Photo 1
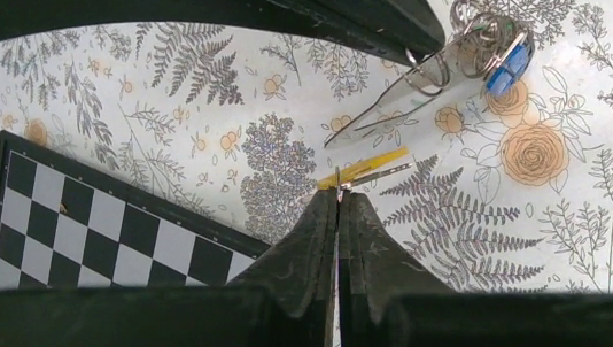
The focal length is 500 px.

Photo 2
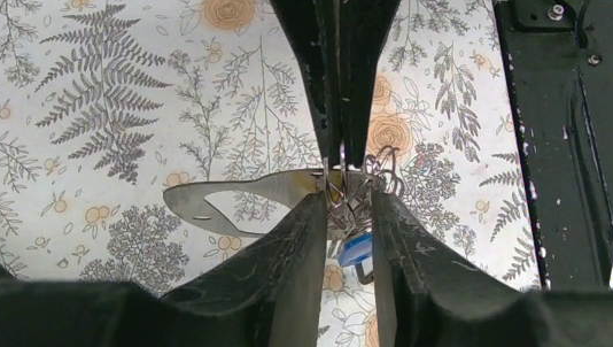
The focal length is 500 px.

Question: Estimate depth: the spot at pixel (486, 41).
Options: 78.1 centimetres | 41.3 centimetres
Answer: 41.3 centimetres

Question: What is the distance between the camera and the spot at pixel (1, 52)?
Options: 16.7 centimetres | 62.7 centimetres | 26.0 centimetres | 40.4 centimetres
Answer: 40.4 centimetres

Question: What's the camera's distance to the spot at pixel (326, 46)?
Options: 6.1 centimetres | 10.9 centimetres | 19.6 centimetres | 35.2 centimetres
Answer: 10.9 centimetres

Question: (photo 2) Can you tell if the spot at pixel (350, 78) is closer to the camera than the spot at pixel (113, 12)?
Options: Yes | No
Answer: Yes

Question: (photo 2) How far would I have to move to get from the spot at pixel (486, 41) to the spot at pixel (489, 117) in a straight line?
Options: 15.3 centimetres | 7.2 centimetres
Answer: 7.2 centimetres

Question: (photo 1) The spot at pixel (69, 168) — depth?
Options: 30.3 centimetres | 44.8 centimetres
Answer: 44.8 centimetres

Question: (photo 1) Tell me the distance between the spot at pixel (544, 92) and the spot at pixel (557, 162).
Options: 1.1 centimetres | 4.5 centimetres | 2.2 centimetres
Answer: 4.5 centimetres

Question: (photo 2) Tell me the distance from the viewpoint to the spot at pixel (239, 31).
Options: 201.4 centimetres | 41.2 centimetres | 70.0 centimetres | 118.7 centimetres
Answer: 41.2 centimetres

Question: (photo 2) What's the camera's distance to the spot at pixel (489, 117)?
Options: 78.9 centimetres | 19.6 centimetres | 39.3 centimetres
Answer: 39.3 centimetres

